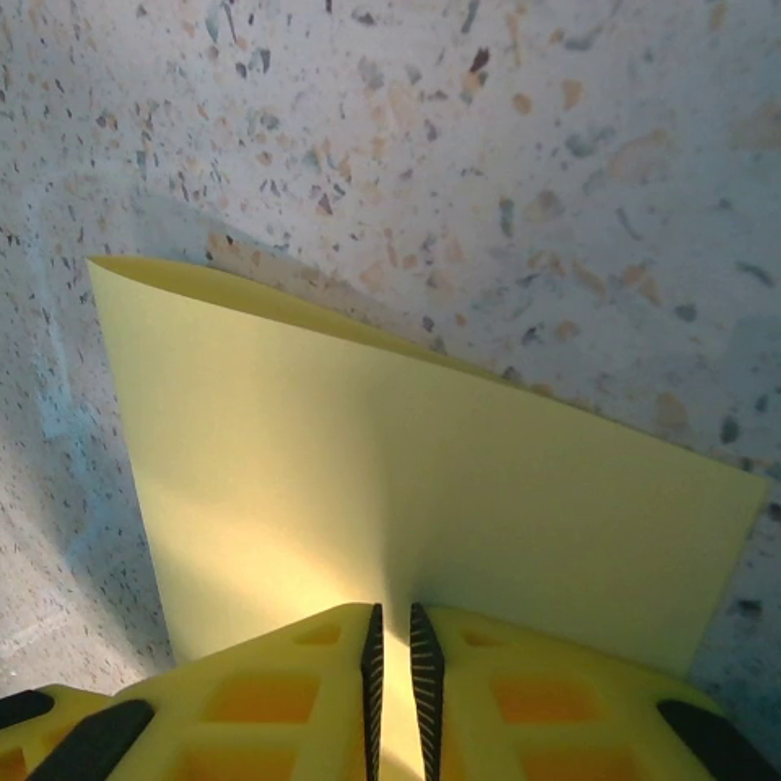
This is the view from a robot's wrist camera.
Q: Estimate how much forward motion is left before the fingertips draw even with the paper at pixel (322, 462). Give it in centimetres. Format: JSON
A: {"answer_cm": 0.9}
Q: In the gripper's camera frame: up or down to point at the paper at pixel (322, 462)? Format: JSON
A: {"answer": "up"}
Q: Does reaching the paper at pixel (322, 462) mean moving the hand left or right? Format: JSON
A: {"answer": "left"}
